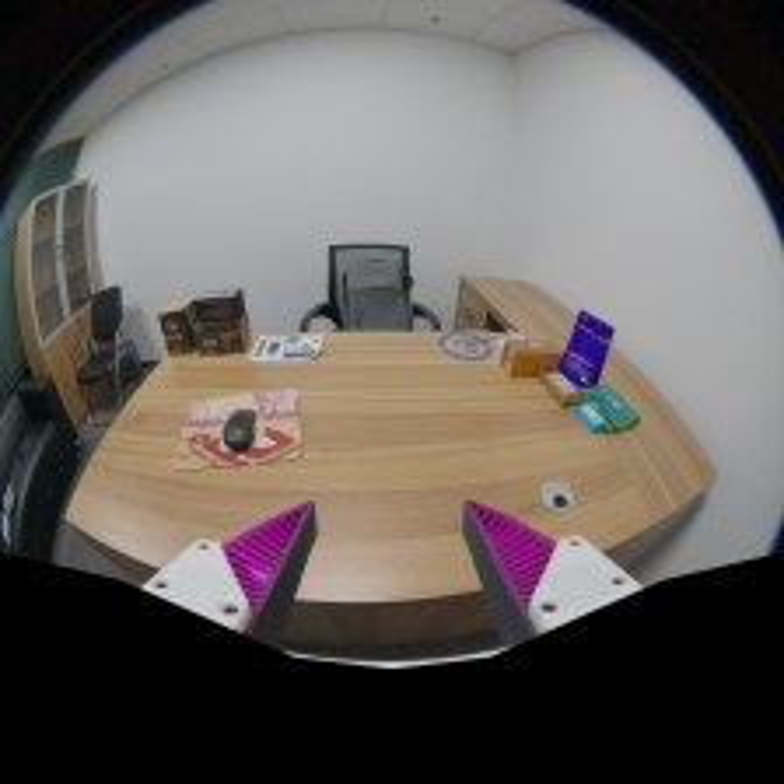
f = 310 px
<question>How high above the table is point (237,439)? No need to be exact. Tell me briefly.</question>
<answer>Measured up from the table, point (237,439) is at 23 mm.</answer>
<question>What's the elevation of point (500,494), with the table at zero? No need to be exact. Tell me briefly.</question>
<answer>Measured up from the table, point (500,494) is at 0 mm.</answer>
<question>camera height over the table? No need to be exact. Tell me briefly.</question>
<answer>The camera is 396 mm above the table.</answer>
